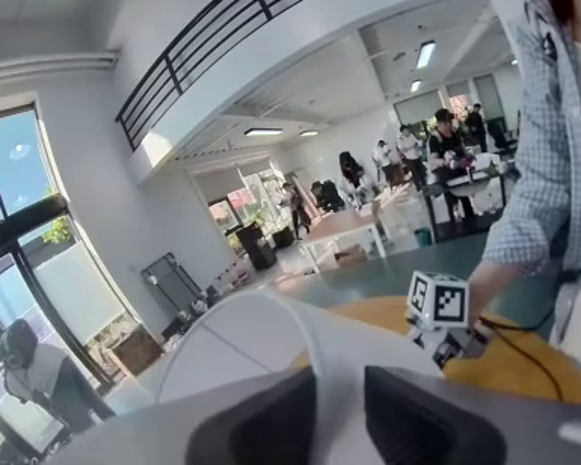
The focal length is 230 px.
1. How far is the surface at <317, 142> from where the picture was taken?
(A) 626 cm
(B) 895 cm
(A) 626 cm
2. Need depth of the surface at <159, 101> from the camera.
(A) 291 cm
(B) 143 cm
(A) 291 cm
3. The surface at <317, 142> and the surface at <492, 361>: distance?
(A) 141 cm
(B) 65 cm
(C) 305 cm
(D) 661 cm
(D) 661 cm
